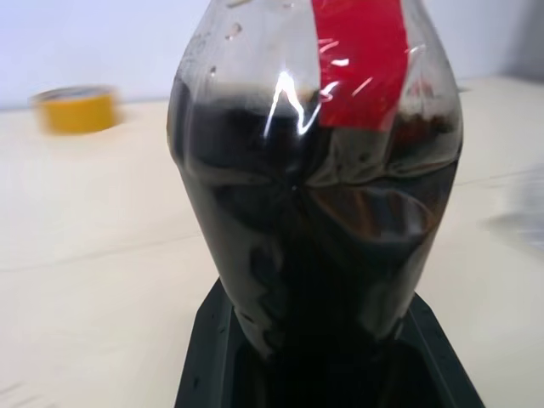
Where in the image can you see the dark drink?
[314,230]

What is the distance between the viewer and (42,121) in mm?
391

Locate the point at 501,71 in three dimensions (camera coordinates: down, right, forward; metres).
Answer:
(-0.323, 0.551, 0.792)

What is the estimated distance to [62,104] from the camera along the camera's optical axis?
0.358 m

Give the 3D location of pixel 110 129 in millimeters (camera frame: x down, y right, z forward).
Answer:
(-88, -187, 382)

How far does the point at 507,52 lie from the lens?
769 mm

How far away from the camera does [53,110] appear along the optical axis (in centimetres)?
36.1

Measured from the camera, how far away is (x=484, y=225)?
8.81 inches

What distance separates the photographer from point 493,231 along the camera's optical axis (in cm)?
22.0

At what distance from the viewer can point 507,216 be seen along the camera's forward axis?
0.235 metres

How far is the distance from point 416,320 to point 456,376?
0.012 meters

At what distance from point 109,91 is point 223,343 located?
399mm

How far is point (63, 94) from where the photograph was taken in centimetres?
38.3
